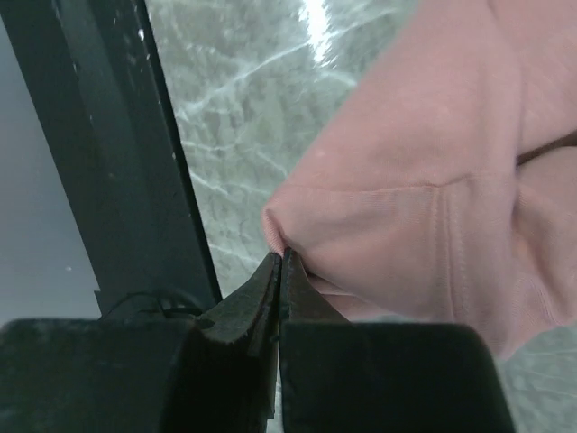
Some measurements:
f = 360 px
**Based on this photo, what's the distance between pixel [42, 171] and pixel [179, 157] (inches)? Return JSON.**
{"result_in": 5.5}

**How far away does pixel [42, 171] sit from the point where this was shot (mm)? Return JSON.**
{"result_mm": 292}

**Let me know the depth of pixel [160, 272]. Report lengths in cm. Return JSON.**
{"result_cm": 28.1}

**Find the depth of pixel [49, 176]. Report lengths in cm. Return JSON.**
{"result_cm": 29.1}

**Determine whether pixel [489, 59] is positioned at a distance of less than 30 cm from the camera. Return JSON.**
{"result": true}

